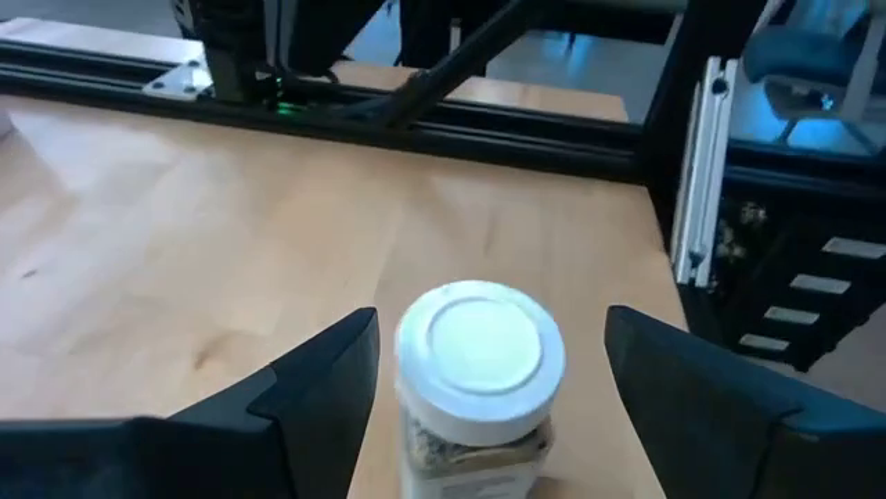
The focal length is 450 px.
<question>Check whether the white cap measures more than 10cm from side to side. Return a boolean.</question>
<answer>false</answer>
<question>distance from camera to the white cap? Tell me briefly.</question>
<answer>It's about 11.6cm away.</answer>
